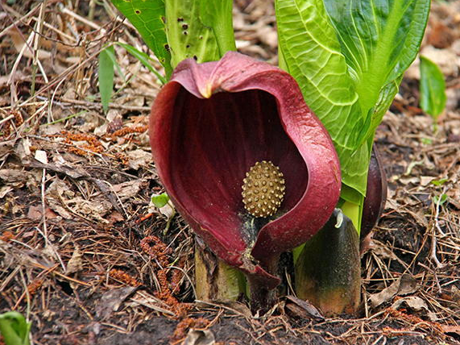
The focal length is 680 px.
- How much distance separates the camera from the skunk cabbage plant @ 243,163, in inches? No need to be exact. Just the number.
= 11
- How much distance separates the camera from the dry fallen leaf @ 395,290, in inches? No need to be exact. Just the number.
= 11
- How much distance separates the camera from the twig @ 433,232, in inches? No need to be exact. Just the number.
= 13
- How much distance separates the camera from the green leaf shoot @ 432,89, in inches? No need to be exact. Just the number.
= 17
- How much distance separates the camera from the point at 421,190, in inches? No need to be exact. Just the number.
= 14
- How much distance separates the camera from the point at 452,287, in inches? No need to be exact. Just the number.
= 12
